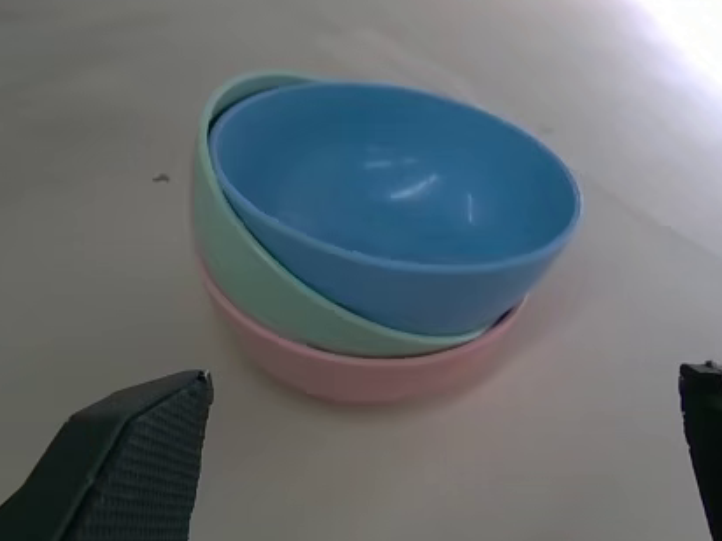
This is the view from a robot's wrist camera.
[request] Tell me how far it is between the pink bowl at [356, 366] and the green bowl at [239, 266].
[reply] 5.1 cm
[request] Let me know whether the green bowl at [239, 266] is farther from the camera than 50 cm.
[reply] No
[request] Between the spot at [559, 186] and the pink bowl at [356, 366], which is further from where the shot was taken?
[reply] The spot at [559, 186]
